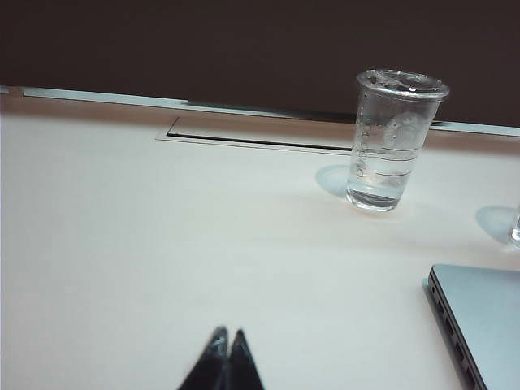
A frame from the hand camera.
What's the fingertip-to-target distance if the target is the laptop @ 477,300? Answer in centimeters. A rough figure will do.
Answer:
Looks like 28 cm.
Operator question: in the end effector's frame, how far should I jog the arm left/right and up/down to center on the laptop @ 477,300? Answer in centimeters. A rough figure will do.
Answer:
Shift 18 cm right and 14 cm down.
